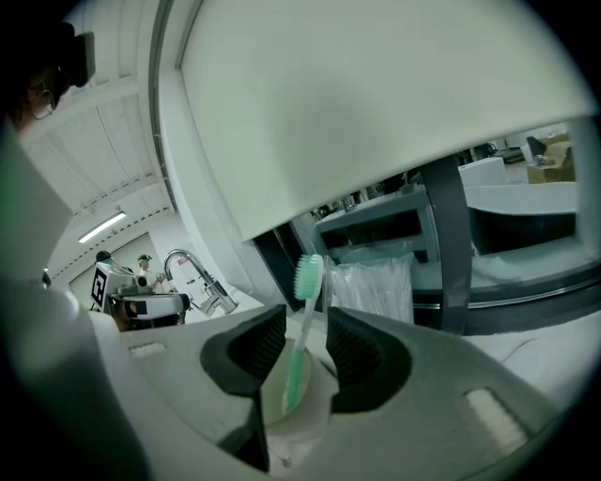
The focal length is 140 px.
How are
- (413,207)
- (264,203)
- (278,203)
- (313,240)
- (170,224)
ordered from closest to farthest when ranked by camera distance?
1. (278,203)
2. (264,203)
3. (413,207)
4. (313,240)
5. (170,224)

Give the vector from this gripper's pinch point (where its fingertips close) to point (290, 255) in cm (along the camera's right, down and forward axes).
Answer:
(-6.9, 5.4, 77.0)

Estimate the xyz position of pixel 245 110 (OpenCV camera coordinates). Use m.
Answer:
(-0.157, -0.350, 0.295)

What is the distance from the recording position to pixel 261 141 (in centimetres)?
31.0

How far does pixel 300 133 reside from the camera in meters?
0.233

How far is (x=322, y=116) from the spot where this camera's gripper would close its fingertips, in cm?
27.0

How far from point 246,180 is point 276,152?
192 millimetres

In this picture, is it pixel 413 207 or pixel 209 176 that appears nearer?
pixel 413 207

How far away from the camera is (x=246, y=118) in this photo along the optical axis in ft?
1.013

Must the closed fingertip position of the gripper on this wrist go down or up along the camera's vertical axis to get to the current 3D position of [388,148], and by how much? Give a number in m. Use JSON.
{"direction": "up", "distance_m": 0.174}

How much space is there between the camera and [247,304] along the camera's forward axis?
1.104 ft

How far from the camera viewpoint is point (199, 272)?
0.377 meters

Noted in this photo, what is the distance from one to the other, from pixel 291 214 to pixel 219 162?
0.484 meters

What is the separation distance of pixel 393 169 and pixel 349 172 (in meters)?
0.068

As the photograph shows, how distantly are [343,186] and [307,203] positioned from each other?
0.092 meters

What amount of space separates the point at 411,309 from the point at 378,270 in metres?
0.160

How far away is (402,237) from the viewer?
0.707 meters

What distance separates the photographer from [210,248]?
0.623m

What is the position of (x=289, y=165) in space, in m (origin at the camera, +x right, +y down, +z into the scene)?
(-0.028, -0.157, 0.288)

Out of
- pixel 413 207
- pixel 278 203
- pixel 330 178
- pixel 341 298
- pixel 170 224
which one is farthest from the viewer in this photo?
pixel 170 224

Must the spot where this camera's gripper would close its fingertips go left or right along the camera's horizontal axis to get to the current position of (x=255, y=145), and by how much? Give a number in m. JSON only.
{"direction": "left", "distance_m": 0.119}

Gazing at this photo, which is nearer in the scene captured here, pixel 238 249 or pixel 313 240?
pixel 238 249

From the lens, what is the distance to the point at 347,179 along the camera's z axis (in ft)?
0.714

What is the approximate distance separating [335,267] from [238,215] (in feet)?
1.600

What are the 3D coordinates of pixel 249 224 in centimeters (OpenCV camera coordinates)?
(-22.5, -5.4, 57.3)

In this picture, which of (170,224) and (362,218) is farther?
(170,224)

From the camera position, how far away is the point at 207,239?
61.7 centimetres
